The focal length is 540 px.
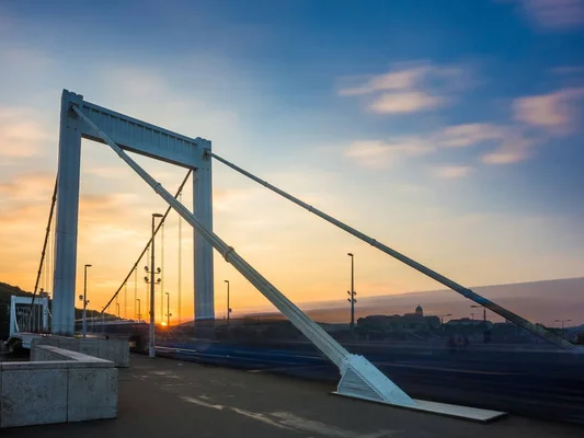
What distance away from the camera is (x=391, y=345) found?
119 ft

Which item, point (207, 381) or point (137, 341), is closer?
point (207, 381)

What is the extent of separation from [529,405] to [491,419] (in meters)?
2.20

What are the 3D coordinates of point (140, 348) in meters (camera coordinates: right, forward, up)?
(-9.61, 34.48, -8.26)

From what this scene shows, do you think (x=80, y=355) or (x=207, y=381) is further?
(x=207, y=381)

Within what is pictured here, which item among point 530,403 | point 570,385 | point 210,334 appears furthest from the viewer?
point 210,334

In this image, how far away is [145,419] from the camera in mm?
9705

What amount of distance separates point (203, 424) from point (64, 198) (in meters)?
17.7

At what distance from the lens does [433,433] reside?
346 inches

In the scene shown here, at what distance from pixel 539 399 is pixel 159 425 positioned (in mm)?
8691

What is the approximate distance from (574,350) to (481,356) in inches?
621

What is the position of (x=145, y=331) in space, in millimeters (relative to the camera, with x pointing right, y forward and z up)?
(-10393, 38384, -7949)

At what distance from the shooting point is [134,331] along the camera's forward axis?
135 ft

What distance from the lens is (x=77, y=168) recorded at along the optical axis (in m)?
24.9

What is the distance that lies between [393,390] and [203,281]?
60.4ft

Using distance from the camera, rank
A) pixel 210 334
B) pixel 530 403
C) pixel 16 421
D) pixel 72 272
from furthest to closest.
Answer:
1. pixel 210 334
2. pixel 72 272
3. pixel 530 403
4. pixel 16 421

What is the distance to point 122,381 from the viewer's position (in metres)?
16.0

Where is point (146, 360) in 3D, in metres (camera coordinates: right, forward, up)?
(-6.68, 24.86, -6.50)

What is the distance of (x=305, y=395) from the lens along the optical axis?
42.1 ft

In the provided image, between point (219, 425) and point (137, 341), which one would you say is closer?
point (219, 425)

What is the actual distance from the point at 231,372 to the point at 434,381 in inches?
275

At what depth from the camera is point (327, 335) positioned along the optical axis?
13.7 meters

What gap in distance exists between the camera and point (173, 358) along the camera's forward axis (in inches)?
1022
